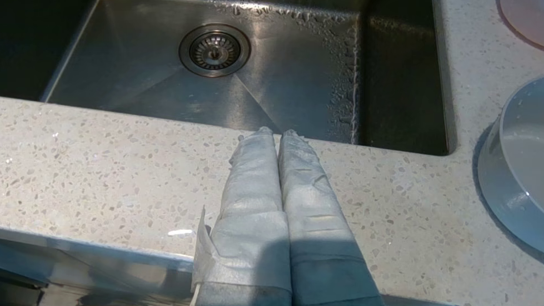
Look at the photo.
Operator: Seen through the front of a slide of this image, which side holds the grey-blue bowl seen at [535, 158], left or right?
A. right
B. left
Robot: A
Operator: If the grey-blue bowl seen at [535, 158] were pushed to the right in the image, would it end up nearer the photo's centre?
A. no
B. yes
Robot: A
